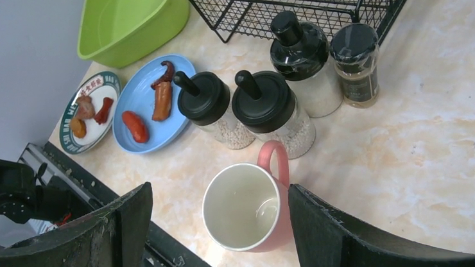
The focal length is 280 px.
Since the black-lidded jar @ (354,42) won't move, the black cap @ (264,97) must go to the right in the image to meet it.
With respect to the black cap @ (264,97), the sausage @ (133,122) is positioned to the left in the frame.
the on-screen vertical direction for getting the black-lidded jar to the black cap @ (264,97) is down
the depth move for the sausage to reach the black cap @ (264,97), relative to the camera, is closer
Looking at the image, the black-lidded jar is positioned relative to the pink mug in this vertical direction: up.
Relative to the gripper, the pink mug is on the right.
